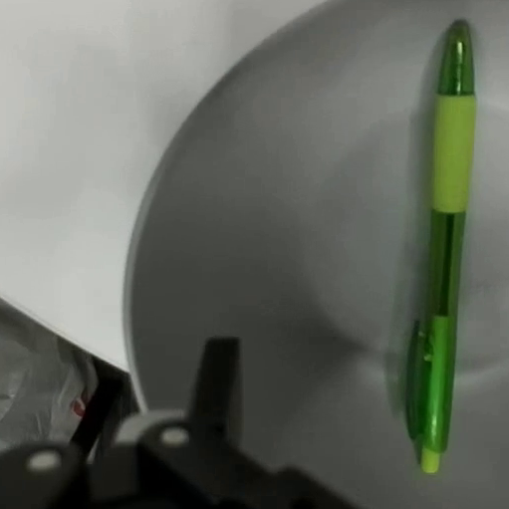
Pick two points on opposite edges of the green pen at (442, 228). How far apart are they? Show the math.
True size ≈ 13.3 cm
Endpoints: (423, 469), (460, 20)
Apparent size = √((460 - 423)² + (469 - 20)²) = 451 px
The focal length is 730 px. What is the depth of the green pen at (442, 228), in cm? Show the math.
Distance from the camera = focal length × true size / apparent size = 730 × 13.3 / 451 = 21.5 cm
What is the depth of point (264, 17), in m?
0.208
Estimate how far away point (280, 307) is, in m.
0.222
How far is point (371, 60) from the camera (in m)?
0.189
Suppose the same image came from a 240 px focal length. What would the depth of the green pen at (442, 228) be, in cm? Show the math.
Distance from the camera = focal length × true size / apparent size = 240 × 13.3 / 451 = 7.1 cm
